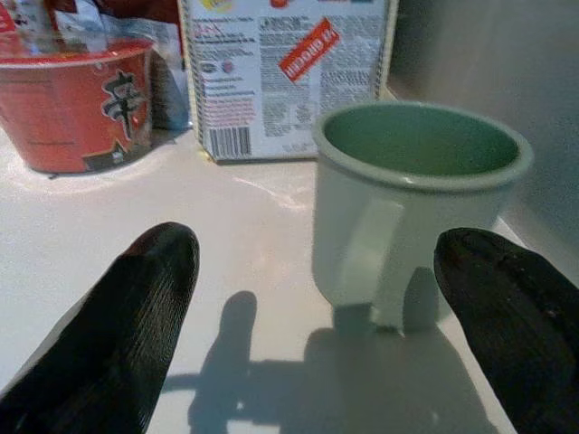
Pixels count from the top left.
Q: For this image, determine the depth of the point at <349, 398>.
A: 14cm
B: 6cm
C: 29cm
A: A
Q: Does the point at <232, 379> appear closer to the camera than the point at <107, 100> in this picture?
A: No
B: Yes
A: B
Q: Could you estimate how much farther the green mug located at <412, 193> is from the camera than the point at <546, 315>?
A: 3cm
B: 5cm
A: B
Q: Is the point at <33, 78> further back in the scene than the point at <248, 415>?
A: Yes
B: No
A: A
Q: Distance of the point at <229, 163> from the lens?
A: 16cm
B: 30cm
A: B
